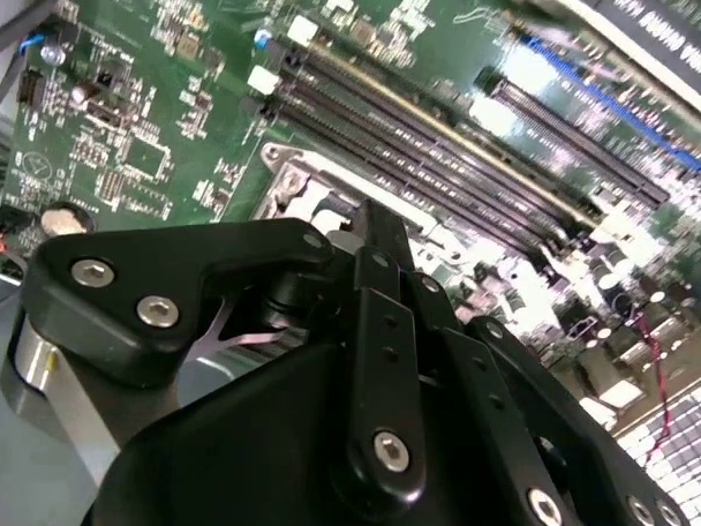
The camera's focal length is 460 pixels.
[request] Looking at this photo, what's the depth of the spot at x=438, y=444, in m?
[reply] 0.081 meters
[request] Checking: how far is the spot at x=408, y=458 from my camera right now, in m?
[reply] 0.066 meters
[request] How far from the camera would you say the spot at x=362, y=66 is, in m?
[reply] 0.165 meters
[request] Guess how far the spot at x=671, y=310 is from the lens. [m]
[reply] 0.219 meters
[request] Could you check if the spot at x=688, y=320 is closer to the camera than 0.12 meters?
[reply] Nope
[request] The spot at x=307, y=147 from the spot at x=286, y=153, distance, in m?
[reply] 0.009 meters
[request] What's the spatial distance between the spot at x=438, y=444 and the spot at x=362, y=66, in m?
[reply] 0.134 meters
